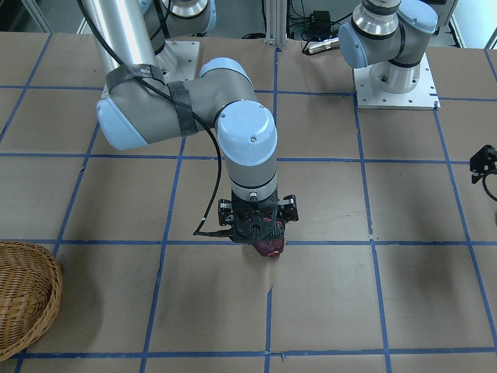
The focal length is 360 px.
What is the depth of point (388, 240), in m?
0.866
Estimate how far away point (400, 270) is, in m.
0.835
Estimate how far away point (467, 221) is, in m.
0.904
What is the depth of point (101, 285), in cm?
78.4
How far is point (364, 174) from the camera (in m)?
0.960
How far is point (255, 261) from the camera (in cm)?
82.7
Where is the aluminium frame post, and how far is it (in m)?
(276, 11), 1.089 m
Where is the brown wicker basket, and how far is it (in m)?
(15, 287), 0.758 m
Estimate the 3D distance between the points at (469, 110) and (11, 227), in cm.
125.6
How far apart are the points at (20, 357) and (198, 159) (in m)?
0.553
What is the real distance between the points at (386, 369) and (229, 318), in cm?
34.0
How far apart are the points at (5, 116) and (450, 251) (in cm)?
123.0
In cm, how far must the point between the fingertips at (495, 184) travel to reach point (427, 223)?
20.4
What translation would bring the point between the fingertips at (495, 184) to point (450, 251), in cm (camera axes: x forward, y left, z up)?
12.3, 4.0, -15.8
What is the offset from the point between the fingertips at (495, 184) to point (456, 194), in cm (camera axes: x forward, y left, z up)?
20.4, -1.0, -2.3
